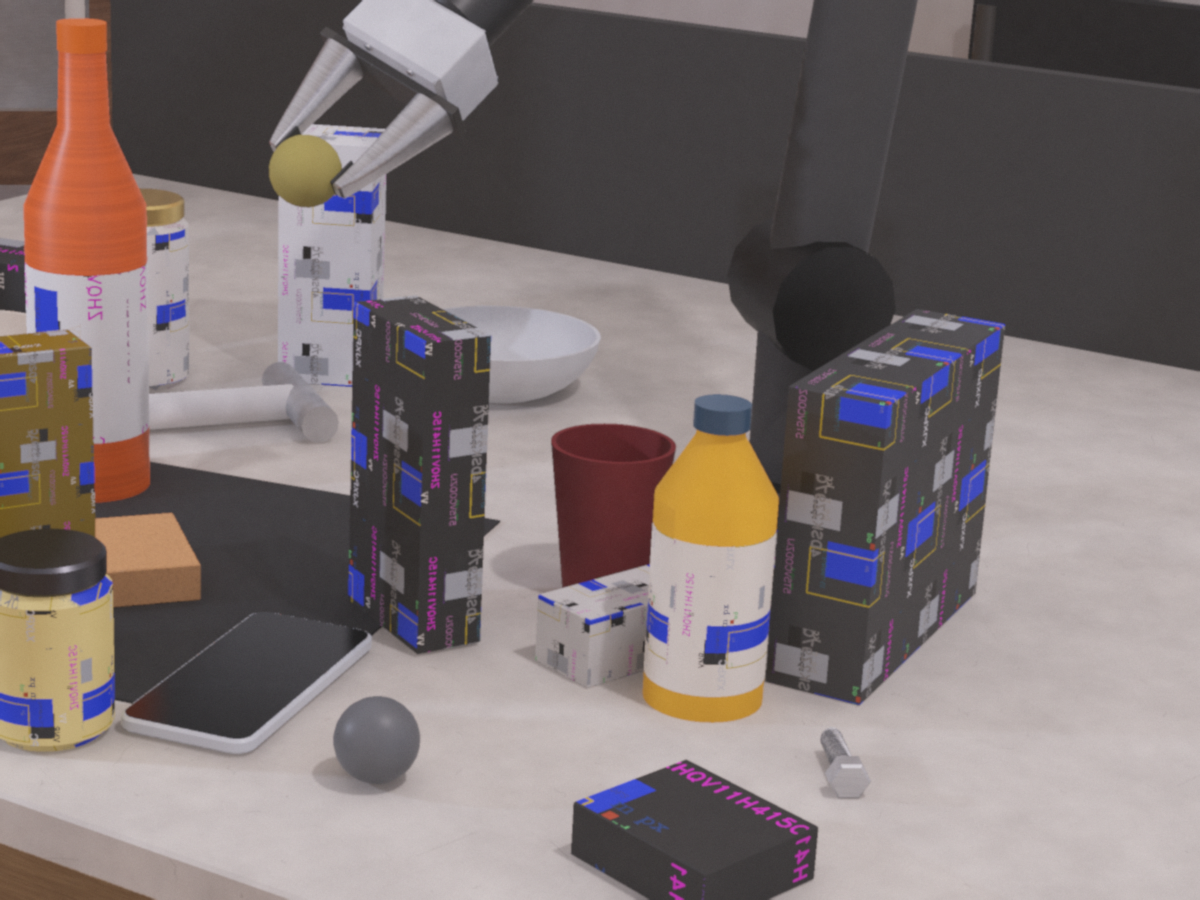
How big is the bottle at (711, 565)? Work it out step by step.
Physical span ~ 17.4 cm
Opposite edges: (700, 721), (724, 394)
Span in the image = sqrt((724 - 700)**2 + (721 - 394)**2) = 328 px
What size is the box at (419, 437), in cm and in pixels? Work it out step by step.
Physical span ~ 19.8 cm
Opposite edges: (416, 653), (422, 298)
Span in the image = sqrt((422 - 416)**2 + (653 - 298)**2) = 355 px
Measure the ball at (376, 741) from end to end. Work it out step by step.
Physical span ~ 4.2 cm
Opposite edges: (376, 696), (376, 783)
Span in the image = 783 - 696 = 87 px
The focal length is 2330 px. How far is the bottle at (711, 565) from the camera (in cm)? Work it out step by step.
Depth = focal length * physical span / span in the image = 2330 * 17.4 / 328 = 123.6 cm
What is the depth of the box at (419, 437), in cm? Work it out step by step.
Depth = focal length * physical span / span in the image = 2330 * 19.8 / 355 = 130.0 cm
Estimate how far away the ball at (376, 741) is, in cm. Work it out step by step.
Depth = focal length * physical span / span in the image = 2330 * 4.2 / 87 = 112.5 cm
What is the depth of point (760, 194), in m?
2.070
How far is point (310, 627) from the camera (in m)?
1.299
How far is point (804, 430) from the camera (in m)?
1.231
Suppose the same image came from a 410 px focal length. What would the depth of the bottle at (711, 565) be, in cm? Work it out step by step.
Depth = focal length * physical span / span in the image = 410 * 17.4 / 328 = 21.7 cm
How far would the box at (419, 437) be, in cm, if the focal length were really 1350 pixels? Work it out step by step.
Depth = focal length * physical span / span in the image = 1350 * 19.8 / 355 = 75.3 cm
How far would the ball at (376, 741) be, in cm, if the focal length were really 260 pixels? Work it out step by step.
Depth = focal length * physical span / span in the image = 260 * 4.2 / 87 = 12.6 cm
